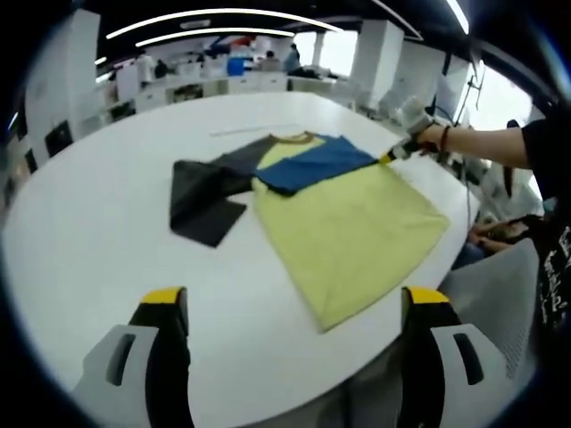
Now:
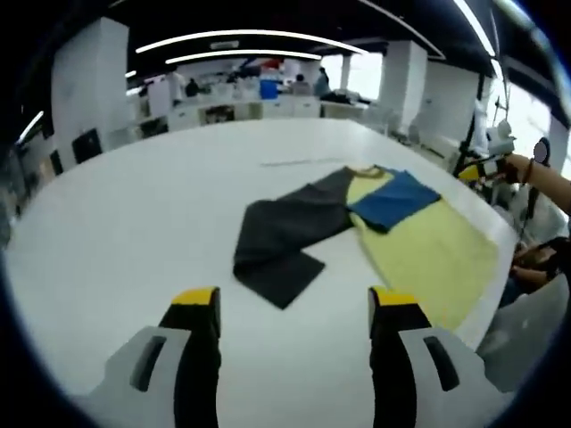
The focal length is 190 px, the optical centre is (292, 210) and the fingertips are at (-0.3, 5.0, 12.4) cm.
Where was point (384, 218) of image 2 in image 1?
[290, 181]
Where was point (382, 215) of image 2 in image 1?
[289, 179]
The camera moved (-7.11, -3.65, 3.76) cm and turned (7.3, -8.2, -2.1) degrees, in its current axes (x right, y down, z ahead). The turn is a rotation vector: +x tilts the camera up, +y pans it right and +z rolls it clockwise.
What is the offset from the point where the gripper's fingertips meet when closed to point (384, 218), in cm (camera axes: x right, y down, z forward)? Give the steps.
Match in image 1: (290, 181)
Lens distortion: too large to triangulate
Estimated depth ≈ 32.4 cm
Right of the camera ≈ 16.9 cm
Down from the camera ≈ 1.5 cm
From the fingertips = (right, down, depth) - fingertips = (16.9, 1.5, 32.4) - (-0.3, 5.0, 12.4) = (17.2, -3.5, 20.0) cm
Would closing now pinch that exact spot? no
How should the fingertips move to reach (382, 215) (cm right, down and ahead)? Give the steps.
Match in image 1: (289, 179)
Lens distortion: too large to triangulate
Estimated depth ≈ 32.9 cm
Right of the camera ≈ 16.8 cm
Down from the camera ≈ 1.0 cm
From the fingertips = (right, down, depth) - fingertips = (16.8, 1.0, 32.9) - (-0.3, 5.0, 12.4) = (17.1, -4.0, 20.5) cm
Would closing now pinch that exact spot? no
